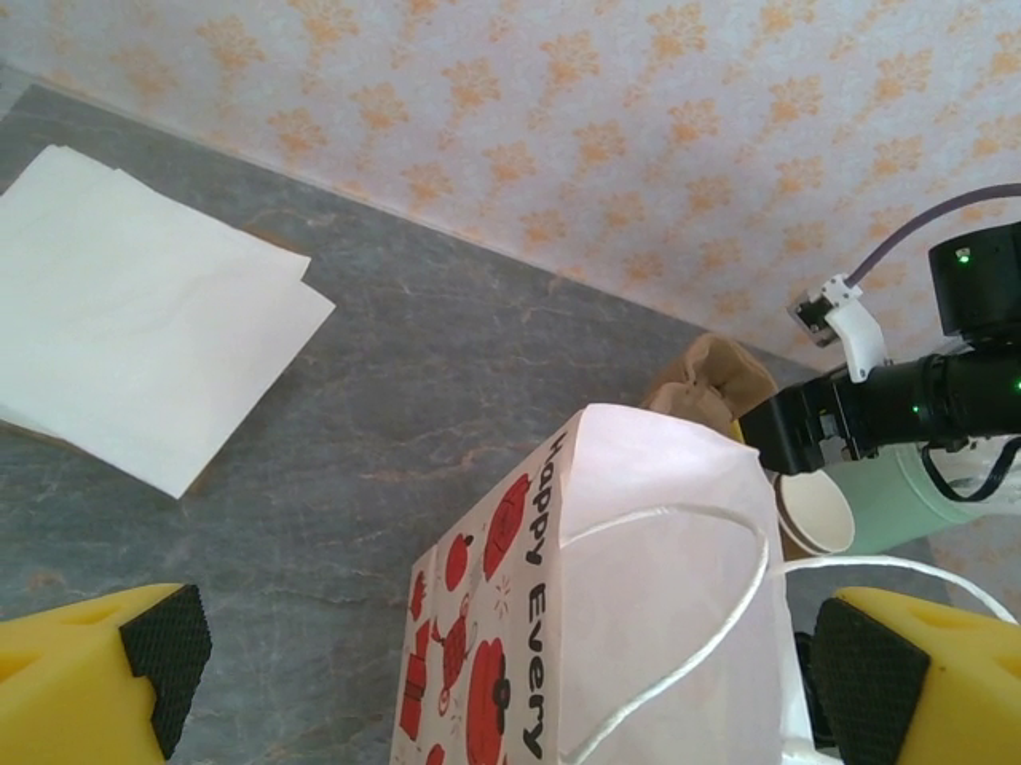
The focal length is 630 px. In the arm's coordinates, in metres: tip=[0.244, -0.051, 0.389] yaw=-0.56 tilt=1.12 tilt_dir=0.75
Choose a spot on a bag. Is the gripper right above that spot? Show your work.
Bag: pixel (562, 596)
Spot straight below the gripper: (221, 763)
Error right in the image ~ 0.087 m
Error up in the image ~ 0.046 m
Image right, in the arm's axes = (cos(yaw), sin(yaw)) = (cos(-0.56), sin(-0.56)) = (0.847, -0.531)
Image up, in the arm's axes = (-sin(yaw), cos(yaw)) = (0.531, 0.847)
Move = error right * image right + error up * image up = 0.087 * (0.847, -0.531) + 0.046 * (0.531, 0.847) = (0.098, -0.007) m
New position = tip + move = (0.244, -0.051) + (0.098, -0.007) = (0.342, -0.058) m
Length of the move = sqrt(0.098**2 + (-0.007)**2) = 0.098 m
Lined up (within 0.02 m)? 0.098 >= 0.02, so no
